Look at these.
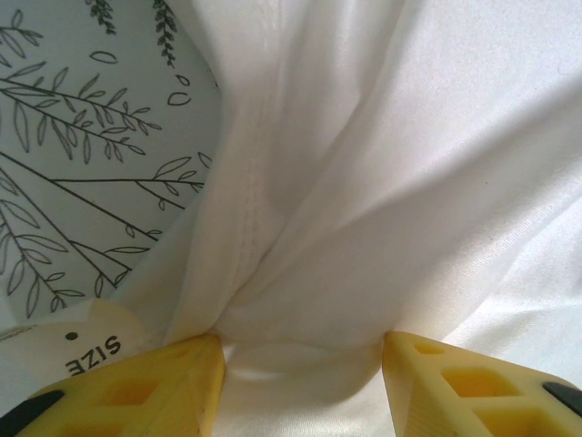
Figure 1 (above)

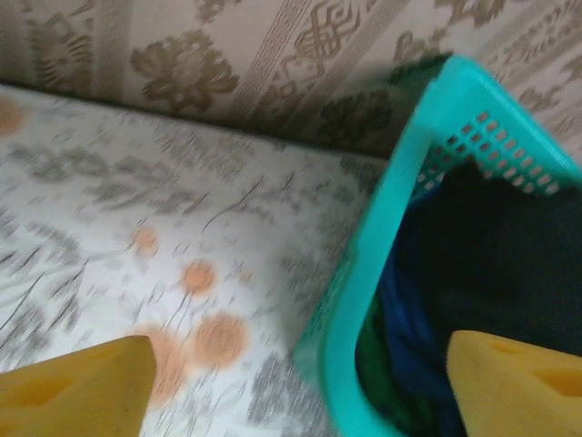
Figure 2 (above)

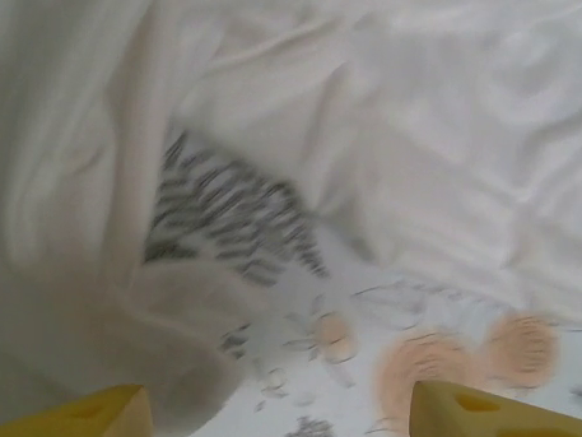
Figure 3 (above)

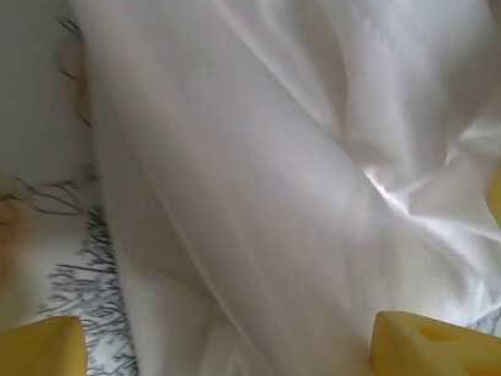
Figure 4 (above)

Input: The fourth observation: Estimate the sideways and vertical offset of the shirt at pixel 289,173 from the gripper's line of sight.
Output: 16 mm right and 16 mm up
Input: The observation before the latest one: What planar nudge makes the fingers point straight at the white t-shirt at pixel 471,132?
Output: 73 mm right and 21 mm up
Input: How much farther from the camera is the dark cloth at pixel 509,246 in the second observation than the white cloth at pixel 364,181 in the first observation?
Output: 45 mm
